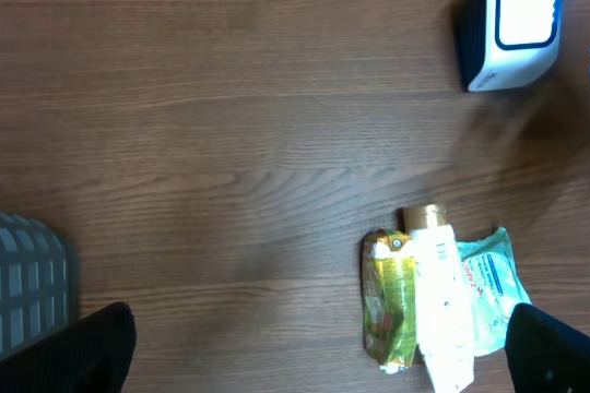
Prompt: Please say distance from gripper finger tip until the green packet at 387,252. (in meters)
Response: About 0.277 m

